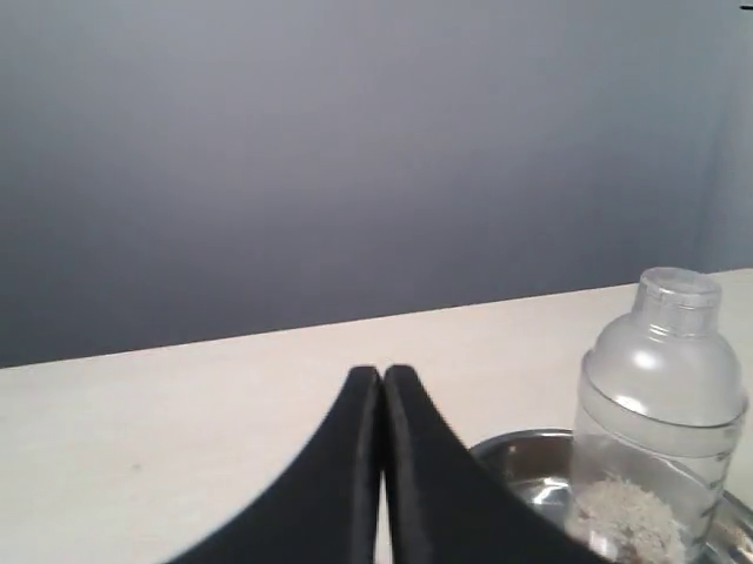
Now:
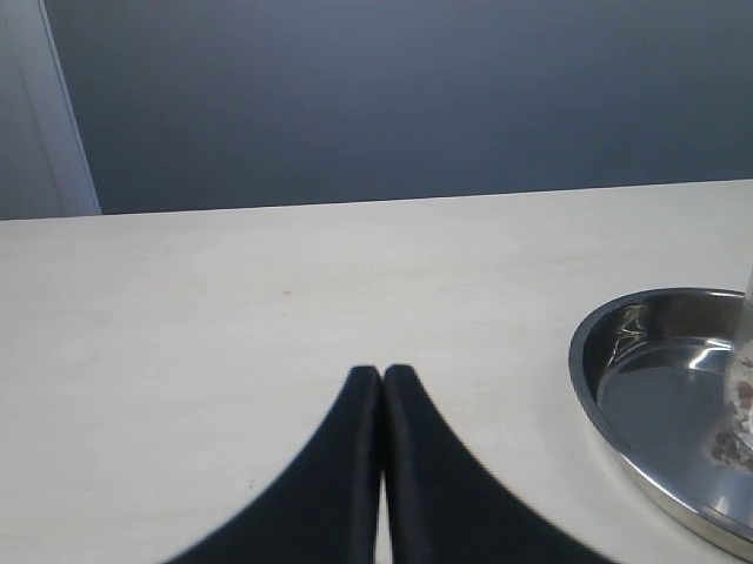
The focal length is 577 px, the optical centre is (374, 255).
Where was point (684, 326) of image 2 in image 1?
[524, 469]
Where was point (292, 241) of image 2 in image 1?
[145, 396]
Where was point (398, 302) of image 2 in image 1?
[257, 466]
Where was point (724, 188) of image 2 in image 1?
[556, 302]
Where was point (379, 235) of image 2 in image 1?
[240, 380]
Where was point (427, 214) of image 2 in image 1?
[290, 349]
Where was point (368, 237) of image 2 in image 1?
[229, 384]
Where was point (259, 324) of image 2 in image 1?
[102, 515]
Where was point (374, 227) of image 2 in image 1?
[236, 369]
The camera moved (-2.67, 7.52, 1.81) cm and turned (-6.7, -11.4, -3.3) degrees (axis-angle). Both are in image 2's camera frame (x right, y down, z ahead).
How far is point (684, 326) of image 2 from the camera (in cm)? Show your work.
Same point in image 1: (524, 469)
Lens distortion: small
Without the rotation = (524, 469) rotated by (6.7, 11.4, 3.3) degrees = (635, 419)
Disparity in y = 419 − 326 = 93 px
Pixels from centre = 419 − 255 = 164 px
Depth = (focal length × move down − pixels from centre × move ahead) / disparity = (577 × 7.52 − 164 × 1.81) / 93 = (4339.04 − 296.84) / 93 = 4042.2 / 93 = 43.5 cm
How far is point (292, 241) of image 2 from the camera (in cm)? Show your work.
Same point in image 1: (145, 396)
Lens distortion: small
Without the rotation = (145, 396) rotated by (6.7, 11.4, 3.3) degrees = (268, 311)
Disparity in y = 311 − 241 = 70 px
Pixels from centre = 311 − 255 = 56 px
Depth = (focal length × move down − pixels from centre × move ahead) / disparity = (577 × 7.52 − 56 × 1.81) / 70 = (4339.04 − 101.36) / 70 = 4237.68 / 70 = 60.5 cm
